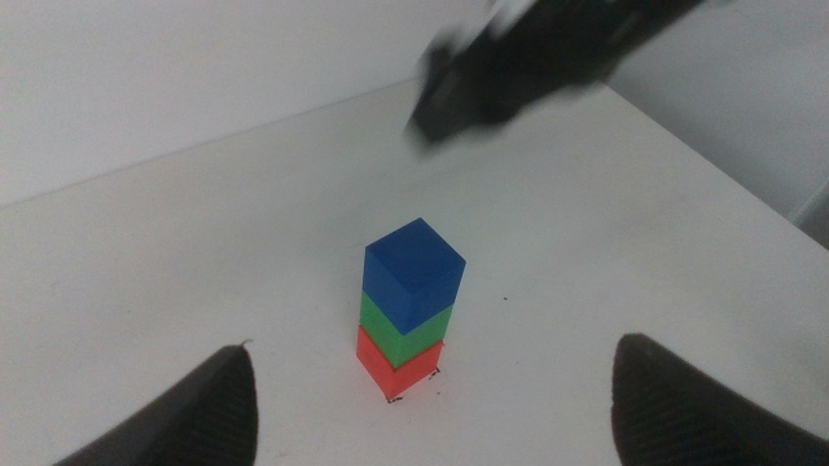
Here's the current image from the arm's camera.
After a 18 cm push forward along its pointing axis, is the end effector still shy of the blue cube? yes
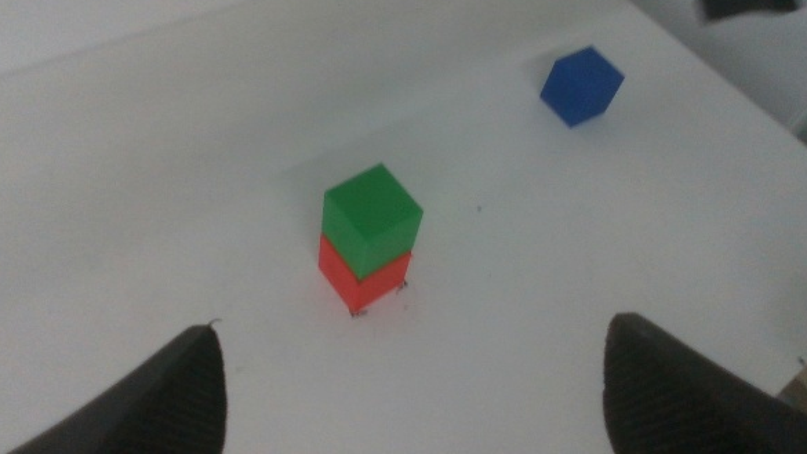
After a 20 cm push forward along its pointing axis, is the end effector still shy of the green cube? yes
